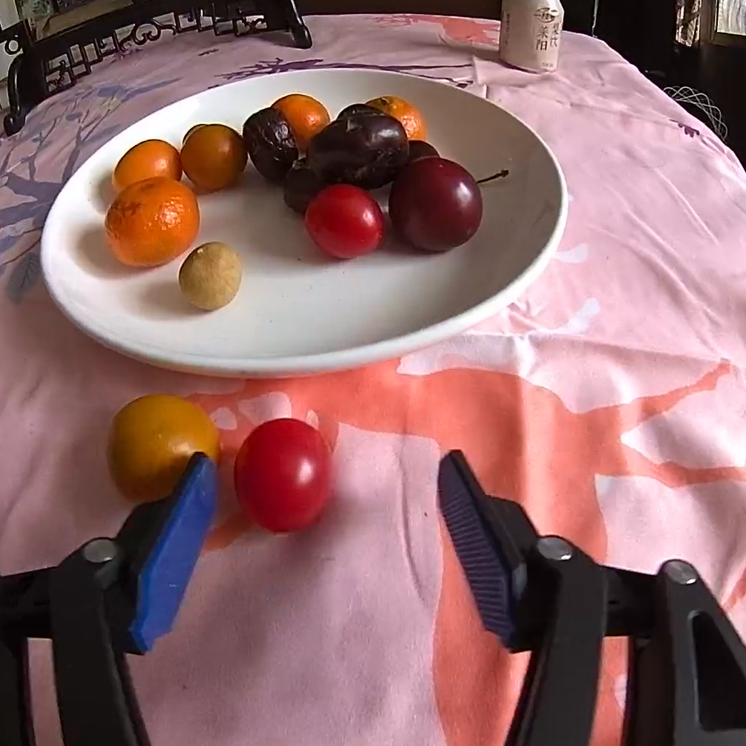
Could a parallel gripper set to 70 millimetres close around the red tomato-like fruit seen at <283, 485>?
Yes.

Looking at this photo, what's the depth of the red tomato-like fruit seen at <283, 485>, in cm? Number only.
11.6

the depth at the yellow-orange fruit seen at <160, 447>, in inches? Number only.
4.7

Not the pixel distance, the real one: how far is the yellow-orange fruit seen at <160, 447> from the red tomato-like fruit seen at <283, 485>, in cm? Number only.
3.7

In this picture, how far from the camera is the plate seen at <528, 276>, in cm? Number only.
13.9

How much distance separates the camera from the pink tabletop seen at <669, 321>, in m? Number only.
0.161

